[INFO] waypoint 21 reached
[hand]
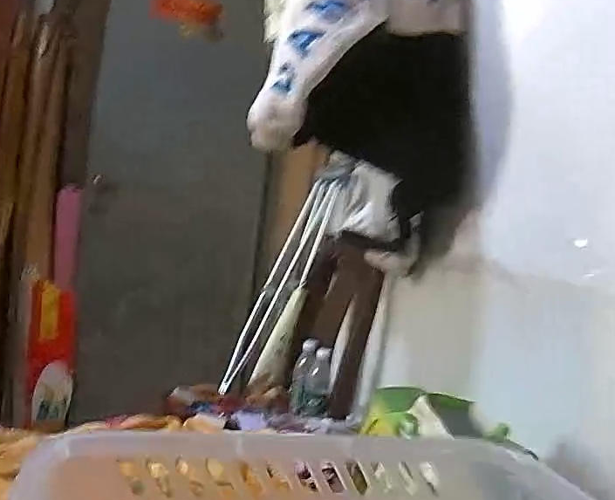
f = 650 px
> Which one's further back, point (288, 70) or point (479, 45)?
Out of point (288, 70) and point (479, 45), the one further from the camera is point (479, 45).
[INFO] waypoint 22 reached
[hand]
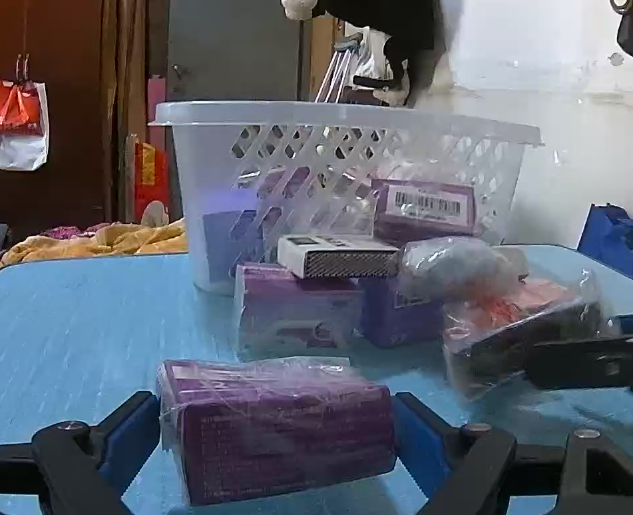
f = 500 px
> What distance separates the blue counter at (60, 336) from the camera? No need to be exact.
Seen from the camera, the blue counter at (60, 336) lies at a depth of 0.3 m.
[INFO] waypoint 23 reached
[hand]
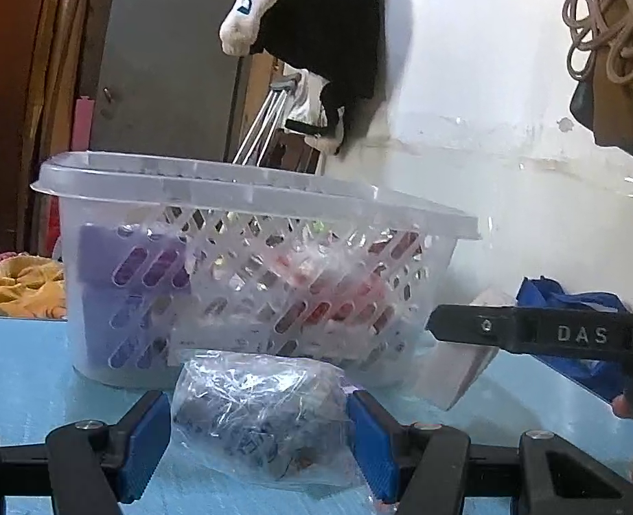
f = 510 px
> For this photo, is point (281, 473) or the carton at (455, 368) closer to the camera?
The nearer to the camera, of point (281, 473) and the carton at (455, 368), is point (281, 473).
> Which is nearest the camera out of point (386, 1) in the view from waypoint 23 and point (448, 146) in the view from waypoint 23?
Point (386, 1) in the view from waypoint 23 and point (448, 146) in the view from waypoint 23 differ in depth, and the closer of them is point (448, 146) in the view from waypoint 23.
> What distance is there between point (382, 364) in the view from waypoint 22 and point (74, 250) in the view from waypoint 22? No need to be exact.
A straight line from point (382, 364) in the view from waypoint 22 to point (74, 250) in the view from waypoint 22 would be 1.1 m long.
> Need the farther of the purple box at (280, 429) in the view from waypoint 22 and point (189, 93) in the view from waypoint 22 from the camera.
Out of the purple box at (280, 429) in the view from waypoint 22 and point (189, 93) in the view from waypoint 22, the one further from the camera is point (189, 93) in the view from waypoint 22.
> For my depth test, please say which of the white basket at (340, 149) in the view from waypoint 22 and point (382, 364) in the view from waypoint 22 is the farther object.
Of the white basket at (340, 149) in the view from waypoint 22 and point (382, 364) in the view from waypoint 22, the more distant from the viewpoint is the white basket at (340, 149) in the view from waypoint 22.
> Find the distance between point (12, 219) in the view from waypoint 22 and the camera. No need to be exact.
The distance from the camera to point (12, 219) in the view from waypoint 22 is 2.2 m.
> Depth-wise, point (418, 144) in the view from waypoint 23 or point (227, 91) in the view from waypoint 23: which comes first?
Between point (418, 144) in the view from waypoint 23 and point (227, 91) in the view from waypoint 23, the one more in the foreground is point (418, 144) in the view from waypoint 23.
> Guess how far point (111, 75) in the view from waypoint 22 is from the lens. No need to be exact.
The range from the camera to point (111, 75) in the view from waypoint 22 is 2.3 m.
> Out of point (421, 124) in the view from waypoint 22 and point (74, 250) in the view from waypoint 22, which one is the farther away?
Seen from the camera, of point (421, 124) in the view from waypoint 22 and point (74, 250) in the view from waypoint 22 the further one is point (74, 250) in the view from waypoint 22.
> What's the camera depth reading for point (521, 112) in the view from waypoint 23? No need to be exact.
Point (521, 112) in the view from waypoint 23 is at a depth of 1.0 m.
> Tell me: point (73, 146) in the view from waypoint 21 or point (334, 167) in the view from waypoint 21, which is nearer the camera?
Looking at point (73, 146) in the view from waypoint 21 and point (334, 167) in the view from waypoint 21, the camera sits closer to point (334, 167) in the view from waypoint 21.
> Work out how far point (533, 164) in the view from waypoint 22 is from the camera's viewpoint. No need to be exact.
Judging by eye, point (533, 164) in the view from waypoint 22 is 1.1 m from the camera.
